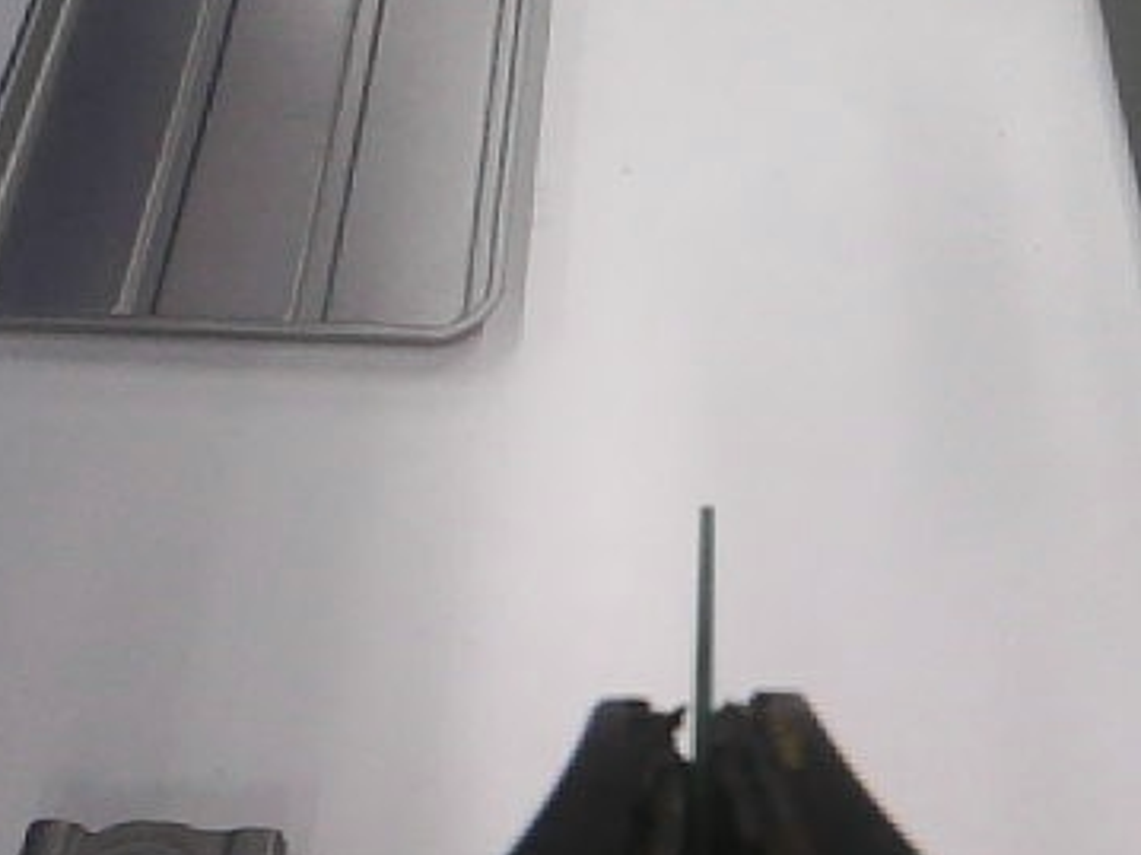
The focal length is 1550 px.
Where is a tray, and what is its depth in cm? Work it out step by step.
Position in the image: (262, 128)
Endpoints: (17, 42), (537, 71)
Size in pixels = sqrt((537 - 17)^2 + (71 - 42)^2) = 521 px
True size: about 15.1 cm
Depth = focal length * true size / size in pixels = 1550 * 15.1 / 521 = 44.9 cm
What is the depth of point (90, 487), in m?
0.385
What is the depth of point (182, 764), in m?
0.347
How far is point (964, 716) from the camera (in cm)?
36.1
